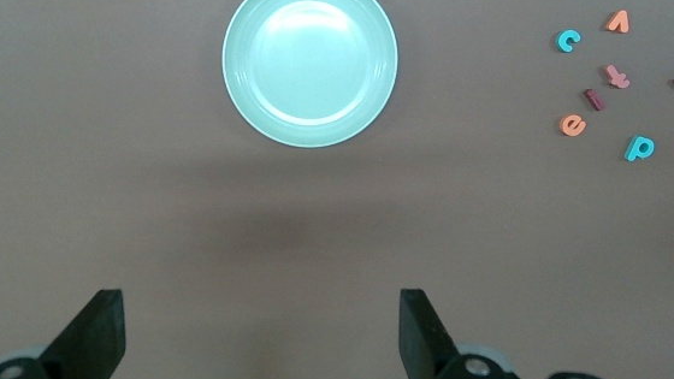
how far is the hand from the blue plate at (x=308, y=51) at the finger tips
approx. 40.6 centimetres
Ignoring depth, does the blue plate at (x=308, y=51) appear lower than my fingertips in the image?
no
